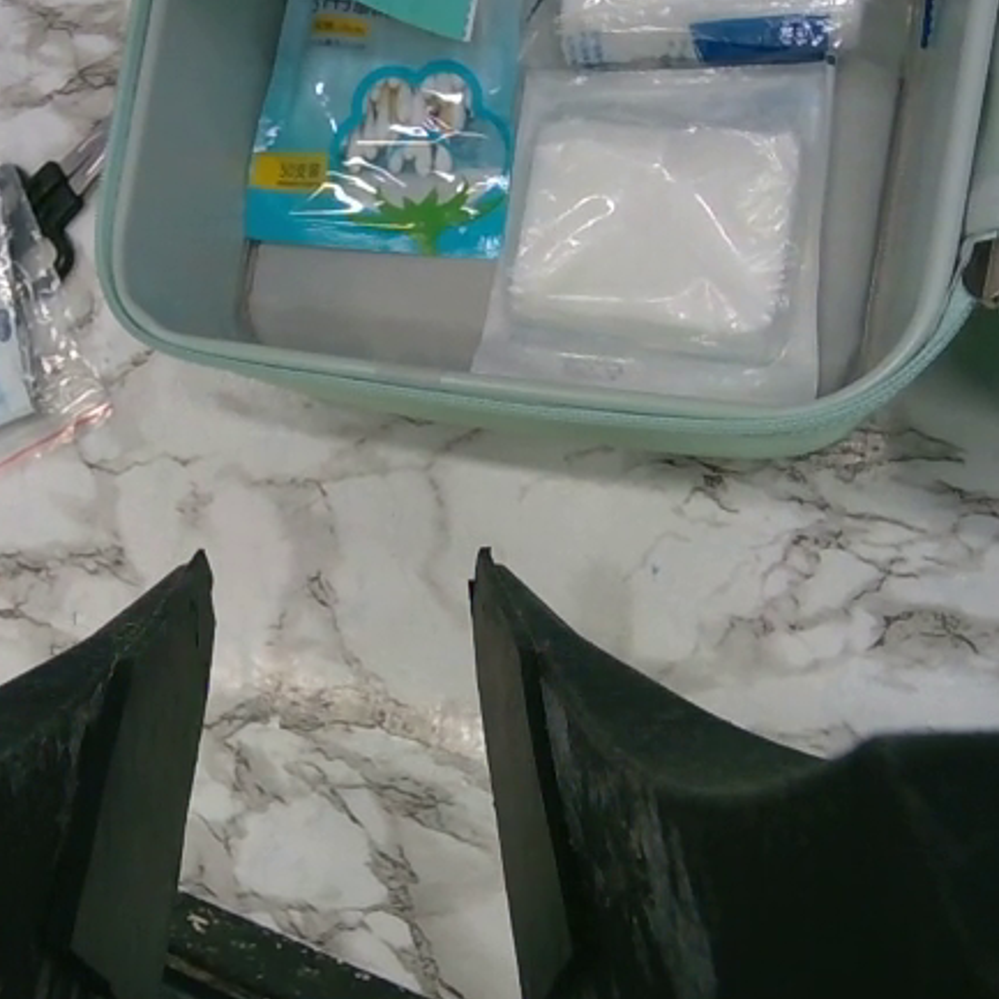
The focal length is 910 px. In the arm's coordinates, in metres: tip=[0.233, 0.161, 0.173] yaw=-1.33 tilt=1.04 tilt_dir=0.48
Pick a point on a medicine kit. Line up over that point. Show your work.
Medicine kit: at (988, 155)
Spot straight below the gripper: (541, 581)
Offset right in the image ~ 0.114 m
Offset up in the image ~ 0.086 m
Image right, in the arm's axes = (cos(yaw), sin(yaw)) = (cos(-1.33), sin(-1.33)) = (0.238, -0.971)
Image up, in the arm's axes = (-sin(yaw), cos(yaw)) = (0.971, 0.238)
Move = offset right * image right + offset up * image up = 0.114 * (0.238, -0.971) + 0.086 * (0.971, 0.238) = (0.111, -0.090) m
Goal = tip + move = (0.233, 0.161) + (0.111, -0.090) = (0.344, 0.071) m
Distance to move = sqrt(0.111**2 + (-0.090)**2) = 0.143 m
Lined up before the move (within 0.02 m)? 0.143 >= 0.02, so no
